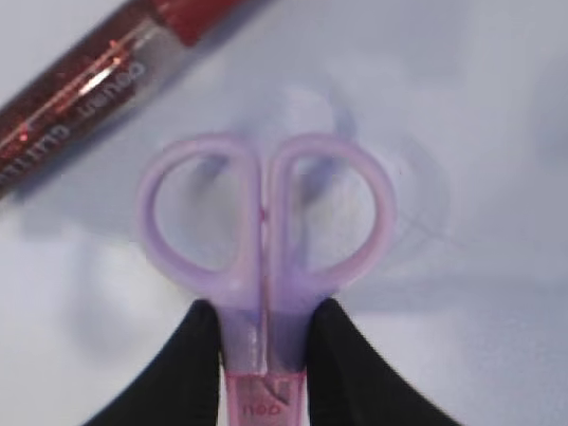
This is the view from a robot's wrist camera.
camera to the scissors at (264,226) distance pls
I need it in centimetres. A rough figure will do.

12 cm

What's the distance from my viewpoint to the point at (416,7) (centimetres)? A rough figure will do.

11 cm

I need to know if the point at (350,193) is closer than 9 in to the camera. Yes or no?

yes

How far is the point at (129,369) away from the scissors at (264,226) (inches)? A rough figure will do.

2 in

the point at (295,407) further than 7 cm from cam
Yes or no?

yes

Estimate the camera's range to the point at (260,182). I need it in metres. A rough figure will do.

0.12 m

